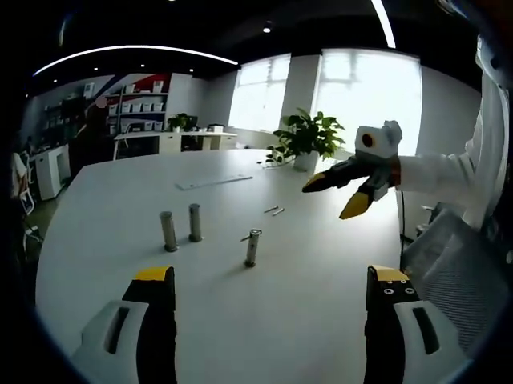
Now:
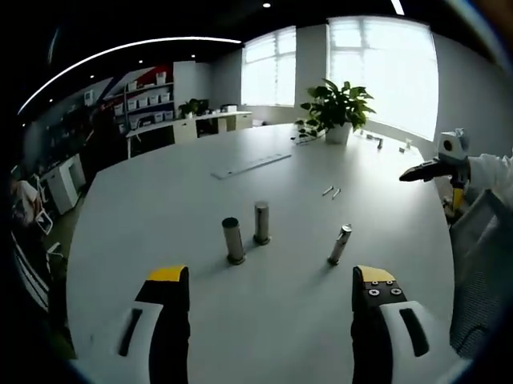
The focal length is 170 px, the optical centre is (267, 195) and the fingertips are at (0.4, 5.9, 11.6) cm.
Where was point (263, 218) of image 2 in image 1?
[195, 218]
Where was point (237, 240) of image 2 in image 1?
[170, 231]
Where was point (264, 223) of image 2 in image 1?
[195, 222]
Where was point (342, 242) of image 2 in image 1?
[251, 244]
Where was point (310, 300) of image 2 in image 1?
[218, 289]
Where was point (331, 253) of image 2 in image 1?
[246, 255]
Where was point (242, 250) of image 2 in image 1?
[175, 239]
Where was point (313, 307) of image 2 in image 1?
[219, 295]
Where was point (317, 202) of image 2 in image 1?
[258, 216]
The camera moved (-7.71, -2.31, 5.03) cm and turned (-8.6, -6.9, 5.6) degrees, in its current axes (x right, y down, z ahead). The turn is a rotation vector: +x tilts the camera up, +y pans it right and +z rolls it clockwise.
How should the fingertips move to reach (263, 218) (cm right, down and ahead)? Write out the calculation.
Same point in image 1: (195, 218)
Lens distortion: too large to triangulate
Depth ≈ 22.0 cm
Right of the camera = (x - centre x) * depth / focal length = (263 - 267) * 22.0 / 170 = -0.5 cm
Down from the camera = (y - centre y) * depth / focal length = (218 - 195) * 22.0 / 170 = 3.0 cm
Offset = (right, down, depth) - fingertips = (-0.5, 3.0, 22.0) - (0.4, 5.9, 11.6) = (-0.9, -2.9, 10.4) cm
Between the fingers? no
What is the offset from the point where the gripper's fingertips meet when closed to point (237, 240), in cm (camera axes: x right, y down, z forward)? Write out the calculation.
Same point in image 1: (170, 231)
Lens distortion: too large to triangulate
Depth ≈ 19.3 cm
Right of the camera ≈ -3.6 cm
Down from the camera ≈ 5.4 cm
Offset = (right, down, depth) - fingertips = (-3.6, 5.4, 19.3) - (0.4, 5.9, 11.6) = (-4.0, -0.5, 7.7) cm
Between the fingers? no
